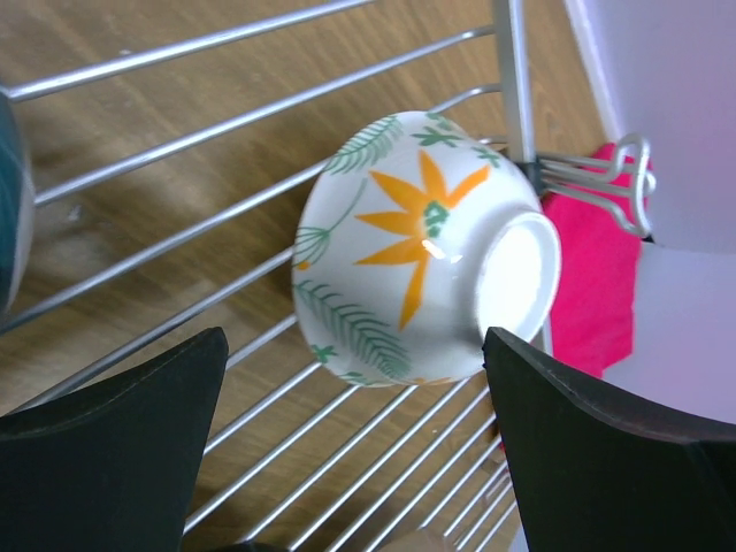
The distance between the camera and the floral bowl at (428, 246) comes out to 13.9 centimetres.
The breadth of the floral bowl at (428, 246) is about 9.6 centimetres.
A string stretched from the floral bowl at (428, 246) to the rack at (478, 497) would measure 31.8 centimetres.
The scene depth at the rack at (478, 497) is 37.9 centimetres.
